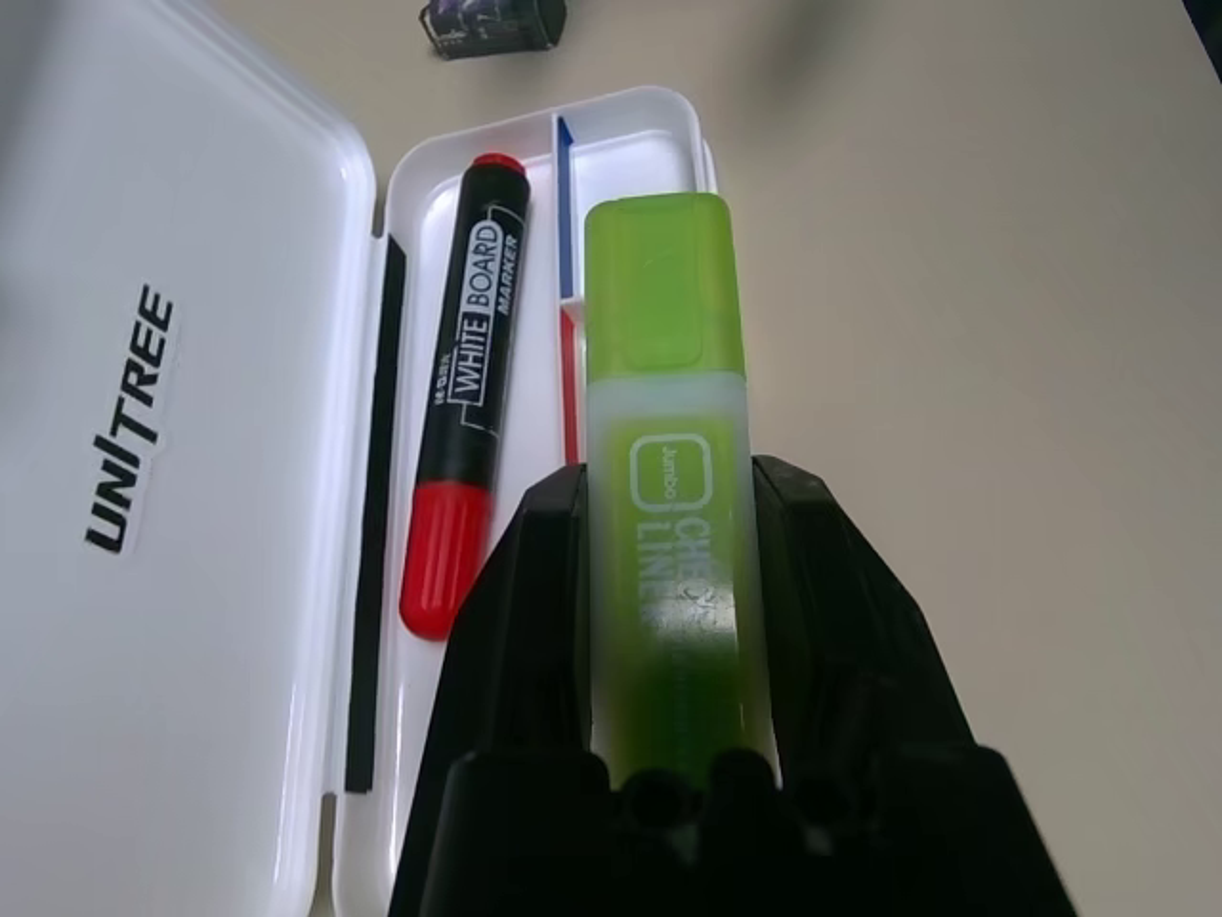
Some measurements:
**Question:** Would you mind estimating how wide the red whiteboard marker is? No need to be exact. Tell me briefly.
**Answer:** A grasp on the red whiteboard marker requires a jaw opening of about 17 millimetres.

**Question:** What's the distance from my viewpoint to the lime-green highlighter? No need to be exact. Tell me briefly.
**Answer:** From the lens, the lime-green highlighter is about 106 millimetres away.

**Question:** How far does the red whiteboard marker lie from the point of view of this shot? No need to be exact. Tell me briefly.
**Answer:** The red whiteboard marker lies at roughly 172 millimetres from the camera.

